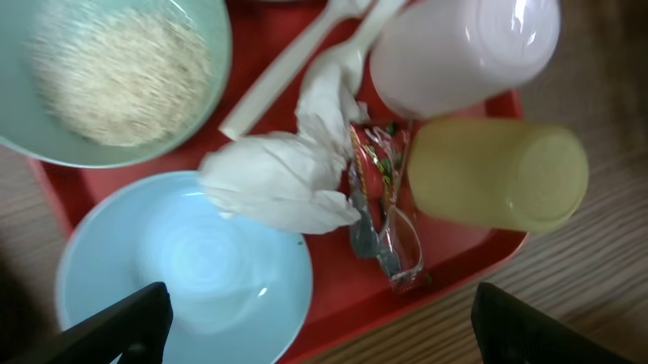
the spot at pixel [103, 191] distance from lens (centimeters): 19.2
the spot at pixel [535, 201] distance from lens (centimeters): 16.1
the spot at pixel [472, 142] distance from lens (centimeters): 18.4
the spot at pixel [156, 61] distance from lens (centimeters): 18.5
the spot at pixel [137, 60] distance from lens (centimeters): 18.3
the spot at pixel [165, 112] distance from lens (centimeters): 18.5
